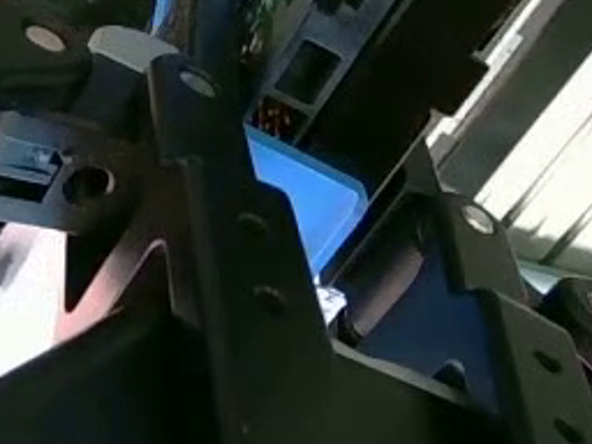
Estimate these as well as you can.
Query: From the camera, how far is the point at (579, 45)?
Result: 0.311 m
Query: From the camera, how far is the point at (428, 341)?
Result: 0.114 m
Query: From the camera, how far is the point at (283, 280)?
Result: 0.088 m
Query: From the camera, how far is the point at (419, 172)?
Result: 0.136 m
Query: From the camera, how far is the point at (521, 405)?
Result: 0.091 m
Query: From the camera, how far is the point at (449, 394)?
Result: 0.098 m
